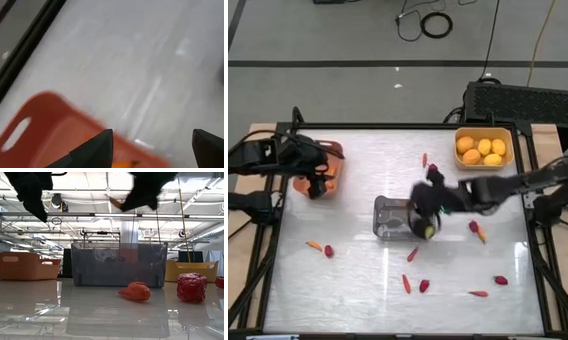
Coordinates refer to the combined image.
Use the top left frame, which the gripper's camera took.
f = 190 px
Question: What depth would a depth sensor at the camera report for the terracotta basket located at <64, 146>?
[A] 29.6 centimetres [B] 51.0 centimetres
Answer: [A] 29.6 centimetres

Question: Sideways and up-down adjustment to point the claw at the terracotta basket located at <64, 146>?
[A] left by 12.3 centimetres, up by 10.3 centimetres [B] right by 12.3 centimetres, down by 10.3 centimetres [C] left by 12.3 centimetres, down by 10.3 centimetres [D] right by 12.3 centimetres, up by 10.3 centimetres
Answer: [C] left by 12.3 centimetres, down by 10.3 centimetres

